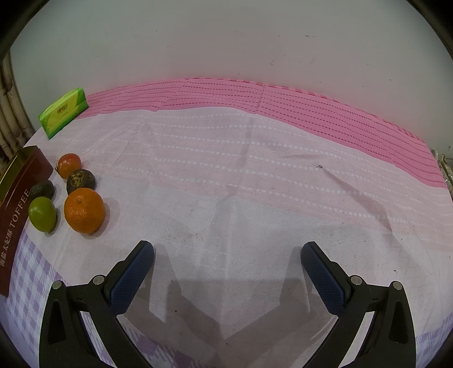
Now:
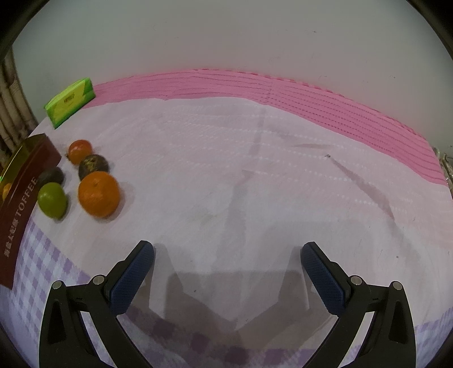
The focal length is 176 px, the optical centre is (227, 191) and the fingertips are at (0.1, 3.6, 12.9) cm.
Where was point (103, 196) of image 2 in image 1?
[87, 213]
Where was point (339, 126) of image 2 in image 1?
[333, 133]
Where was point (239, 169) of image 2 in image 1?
[224, 183]
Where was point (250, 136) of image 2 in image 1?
[237, 148]
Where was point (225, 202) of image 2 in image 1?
[208, 219]
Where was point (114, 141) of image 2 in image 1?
[102, 155]
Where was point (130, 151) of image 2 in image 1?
[116, 165]
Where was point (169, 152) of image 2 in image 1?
[155, 167]
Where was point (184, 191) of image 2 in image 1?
[168, 207]
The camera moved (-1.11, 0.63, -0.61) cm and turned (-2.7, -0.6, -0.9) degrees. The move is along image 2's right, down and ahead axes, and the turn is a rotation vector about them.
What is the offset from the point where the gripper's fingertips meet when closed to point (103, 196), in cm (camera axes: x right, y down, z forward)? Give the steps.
Match in image 1: (87, 213)
Lens distortion: too large to triangulate
Estimated depth ≈ 11.0 cm
Right of the camera ≈ -9.5 cm
Down from the camera ≈ 0.4 cm
From the fingertips = (right, down, depth) - fingertips = (-9.5, 0.4, 11.0) - (0.1, 3.6, 12.9) = (-9.6, -3.2, -1.9) cm
Would the fingertips close on that exact spot? no
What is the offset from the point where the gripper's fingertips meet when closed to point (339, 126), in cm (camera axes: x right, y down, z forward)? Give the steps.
Match in image 1: (333, 133)
Lens distortion: too large to triangulate
Estimated depth ≈ 20.2 cm
Right of the camera ≈ 16.1 cm
Down from the camera ≈ -9.4 cm
From the fingertips = (right, down, depth) - fingertips = (16.1, -9.4, 20.2) - (0.1, 3.6, 12.9) = (16.0, -13.0, 7.3) cm
Would the fingertips close on that exact spot? no
